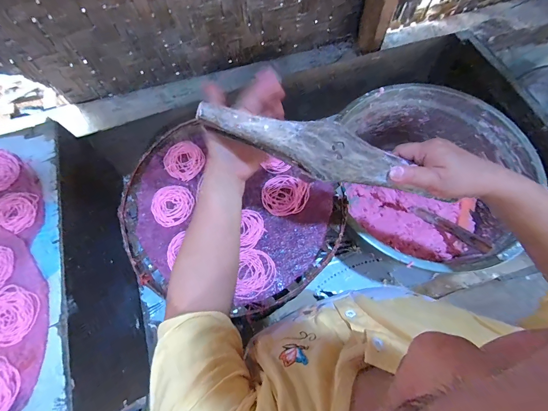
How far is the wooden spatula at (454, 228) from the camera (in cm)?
56.2
